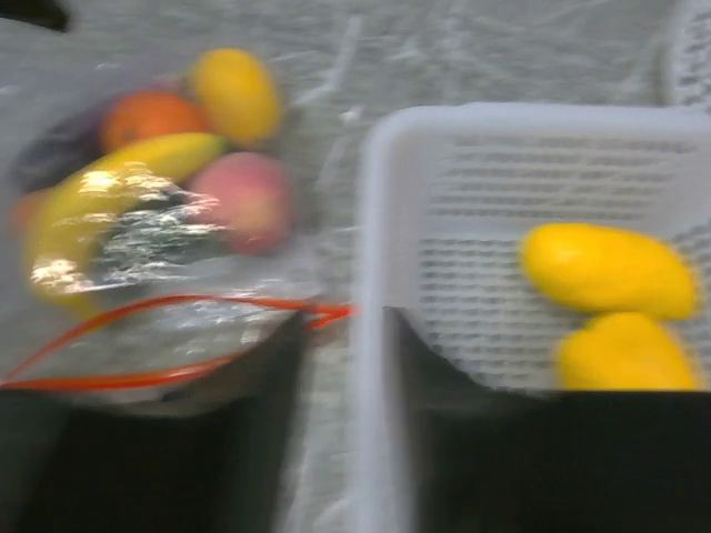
**Is the banana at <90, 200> right of the gripper or left of it?**
left

**Suppose you drive the end effector forward by 20 centimeters. Would you still come up short of the banana? Answer yes or no.**
no

**To grab the yellow pepper at <623, 350>, do I steer left or right?**
right

**How far in the gripper's pointing direction does the yellow pepper at <623, 350> lie beyond the fingertips?**
5.0 centimeters

